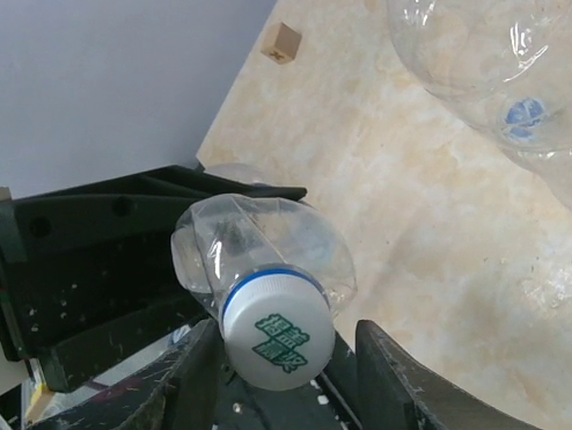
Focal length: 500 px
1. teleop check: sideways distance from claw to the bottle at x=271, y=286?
Left by 0.4 centimeters
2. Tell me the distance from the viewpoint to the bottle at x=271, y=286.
~13.1 centimeters
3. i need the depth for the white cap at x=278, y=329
~13.0 centimeters
